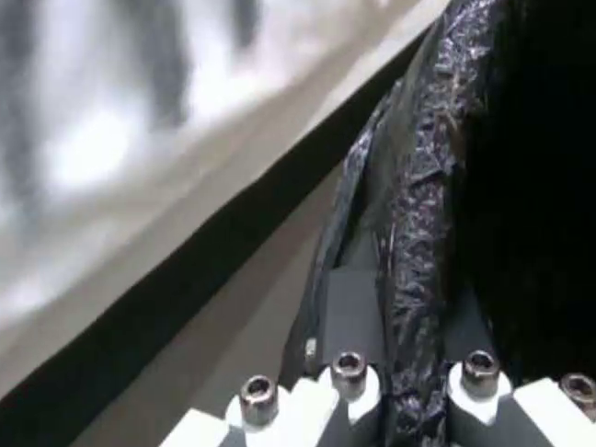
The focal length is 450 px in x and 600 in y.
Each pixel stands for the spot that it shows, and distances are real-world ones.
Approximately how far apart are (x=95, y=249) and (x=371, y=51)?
24.8 centimetres

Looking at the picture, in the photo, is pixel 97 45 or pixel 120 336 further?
pixel 120 336

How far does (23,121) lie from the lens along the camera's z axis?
0.751 ft

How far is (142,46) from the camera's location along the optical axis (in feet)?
0.85

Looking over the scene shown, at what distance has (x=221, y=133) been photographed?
299mm

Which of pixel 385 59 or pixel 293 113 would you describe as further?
pixel 385 59

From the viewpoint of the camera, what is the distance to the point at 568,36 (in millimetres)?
156

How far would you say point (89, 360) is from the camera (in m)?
0.33

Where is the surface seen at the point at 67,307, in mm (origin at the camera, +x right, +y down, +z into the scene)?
(-130, 36, 270)

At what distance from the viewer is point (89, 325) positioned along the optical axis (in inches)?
12.04

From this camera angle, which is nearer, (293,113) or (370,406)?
(370,406)

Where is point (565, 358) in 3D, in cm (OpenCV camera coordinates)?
(13.3, 5.0, 20.9)

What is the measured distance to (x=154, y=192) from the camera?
11.00 inches

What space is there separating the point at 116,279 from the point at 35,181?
73 millimetres

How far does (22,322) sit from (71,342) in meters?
0.06

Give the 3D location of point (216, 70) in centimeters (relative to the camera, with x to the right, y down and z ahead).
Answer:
(-4.9, -7.0, 28.7)

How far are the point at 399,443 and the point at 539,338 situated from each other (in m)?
0.16

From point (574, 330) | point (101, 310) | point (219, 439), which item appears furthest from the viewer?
point (101, 310)

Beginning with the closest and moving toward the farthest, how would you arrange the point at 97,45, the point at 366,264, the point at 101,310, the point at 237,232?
the point at 366,264 → the point at 97,45 → the point at 101,310 → the point at 237,232

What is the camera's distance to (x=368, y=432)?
8.9cm

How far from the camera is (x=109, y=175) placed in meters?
0.26

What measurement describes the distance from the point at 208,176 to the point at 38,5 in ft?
0.38
